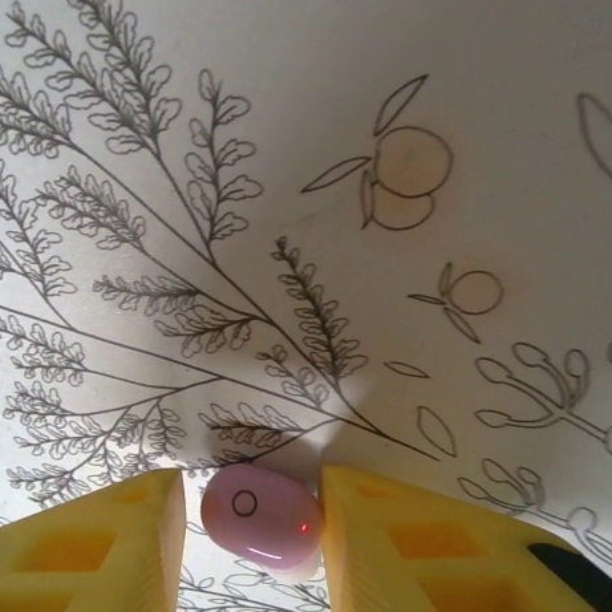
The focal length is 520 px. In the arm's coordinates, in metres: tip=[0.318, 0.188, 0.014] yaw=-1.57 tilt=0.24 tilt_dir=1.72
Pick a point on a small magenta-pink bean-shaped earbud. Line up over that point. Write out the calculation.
Small magenta-pink bean-shaped earbud: pixel (262, 517)
Spot straight below the gripper: (252, 490)
Gap right in the image ≈ 0.003 m
Gap up in the image ≈ -0.001 m
Image right, in the arm's axes = (cos(yaw), sin(yaw)) = (cos(-1.57), sin(-1.57)) = (0.001, -1.000)
Image up, in the arm's axes = (-sin(yaw), cos(yaw)) = (1.000, 0.001)
Move = gap right * image right + gap up * image up = 0.003 * (0.001, -1.000) + (-0.001) * (1.000, 0.001) = (-0.001, -0.003) m
Target = tip + move = (0.318, 0.188) + (-0.001, -0.003) = (0.317, 0.185) m
Length of the move = sqrt((-0.001)^2 + (-0.003)^2) = 0.003 m
Lined up before moving (within 0.02 m)? 0.003 < 0.02, so yes
